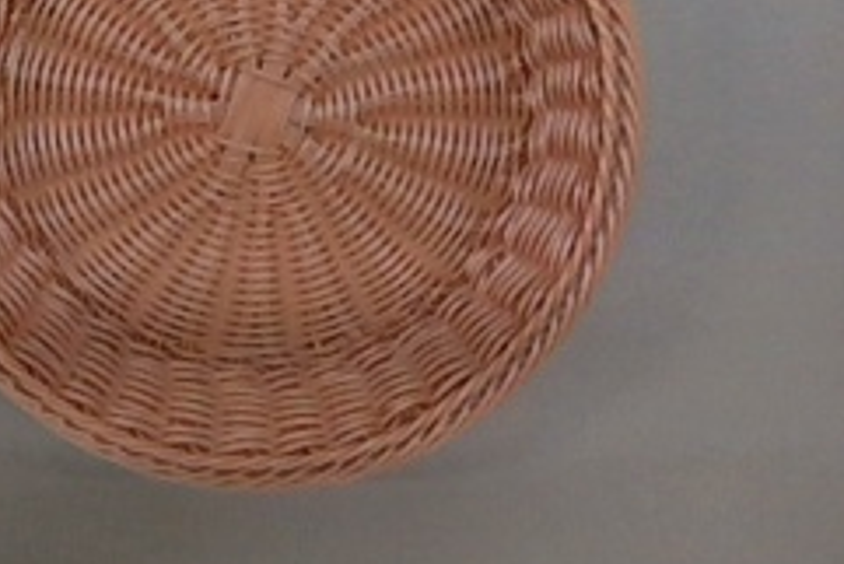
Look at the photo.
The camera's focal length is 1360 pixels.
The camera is 57.4 cm above the tabletop.
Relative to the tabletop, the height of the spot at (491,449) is 0.0 cm.
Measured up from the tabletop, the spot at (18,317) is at 3.5 cm.
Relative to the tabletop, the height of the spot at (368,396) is 3.0 cm.
